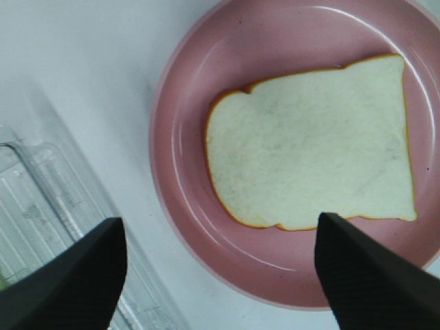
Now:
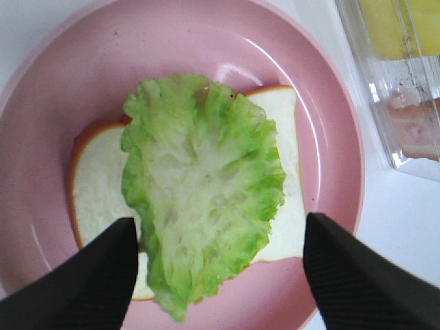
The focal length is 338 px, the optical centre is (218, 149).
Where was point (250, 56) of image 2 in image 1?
[358, 29]
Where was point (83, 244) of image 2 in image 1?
[212, 177]
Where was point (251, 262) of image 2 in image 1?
[349, 215]
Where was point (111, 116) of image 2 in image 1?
[235, 86]
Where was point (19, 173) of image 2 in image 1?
[174, 125]
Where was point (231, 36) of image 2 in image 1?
[338, 13]
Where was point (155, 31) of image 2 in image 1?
[270, 17]
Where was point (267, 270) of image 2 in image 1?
[371, 230]
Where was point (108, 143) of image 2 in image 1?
[230, 104]
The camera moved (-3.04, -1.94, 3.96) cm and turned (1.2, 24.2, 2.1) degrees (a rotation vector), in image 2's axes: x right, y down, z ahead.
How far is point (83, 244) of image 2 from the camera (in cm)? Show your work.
In image 1: (212, 177)
Lens distortion: small
With the camera's turn undone = (212, 177) rotated by (-1.2, -24.2, -2.1) degrees = (60, 191)
Disparity in y = 191 - 244 = -53 px
Pixels from centre = 191 - 149 = 42 px
Depth = (focal length × move down - pixels from centre × move ahead) / disparity = (338 × (-1.94) - 42 × 3.96) / (-53) = (-655.72 - 166.32) / (-53) = -822.04 / (-53) = 15.5 cm
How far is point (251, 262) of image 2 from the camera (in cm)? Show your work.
In image 1: (349, 215)
Lens distortion: small
With the camera's turn undone = (349, 215) rotated by (-1.2, -24.2, -2.1) degrees = (203, 216)
Disparity in x = 203 - 251 = -48 px
Pixels from centre = 203 - 218 = -15 px
Depth = (focal length × move right - pixels from centre × move ahead) / disparity = (338 × (-3.04) - (-15) × 3.96) / (-48) = (-1027.52 - (-59.4)) / (-48) = -968.12 / (-48) = 20.2 cm
